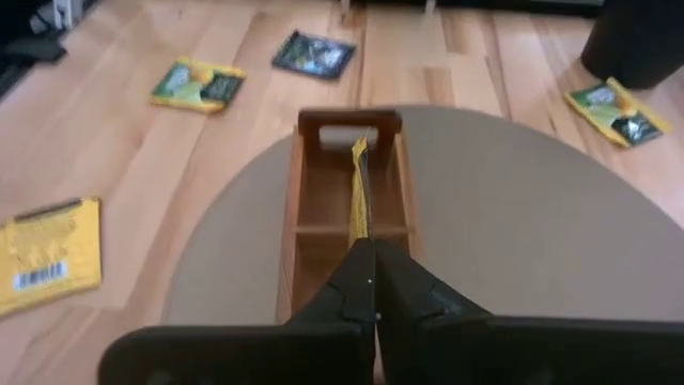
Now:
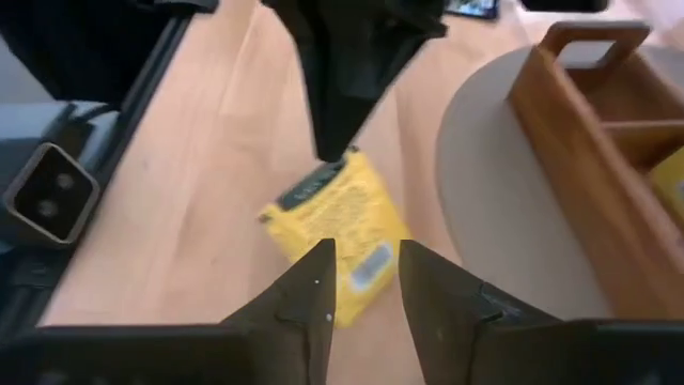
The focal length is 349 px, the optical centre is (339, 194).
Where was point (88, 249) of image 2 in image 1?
out of view
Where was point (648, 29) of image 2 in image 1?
[401, 119]
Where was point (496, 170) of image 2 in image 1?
[245, 252]
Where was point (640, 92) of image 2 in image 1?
[392, 181]
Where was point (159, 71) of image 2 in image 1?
out of view
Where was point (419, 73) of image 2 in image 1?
[226, 136]
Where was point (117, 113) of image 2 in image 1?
out of view
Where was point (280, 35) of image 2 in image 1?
[110, 90]
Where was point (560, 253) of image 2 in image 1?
hidden
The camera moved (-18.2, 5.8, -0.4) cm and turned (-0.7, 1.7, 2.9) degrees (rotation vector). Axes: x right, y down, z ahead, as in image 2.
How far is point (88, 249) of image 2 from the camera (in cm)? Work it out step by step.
Same point in image 1: out of view, so can't triangulate
Estimated depth: about 20.1 cm
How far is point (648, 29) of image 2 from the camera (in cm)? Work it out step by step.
Same point in image 1: (401, 119)
Lens distortion: small
Without the rotation = (401, 119) rotated by (0.7, -1.7, -2.9) degrees = (387, 112)
Disparity in x = 387 - 648 = -261 px
Pixels from centre = 387 - 339 = 48 px
Depth = (focal length * move right - pixels from centre * move ahead) / disparity = (349 * (-18.2) - 48 * (-0.4)) / (-261) = (-6351.8 - (-19.2)) / (-261) = -6332.6 / (-261) = 24.3 cm
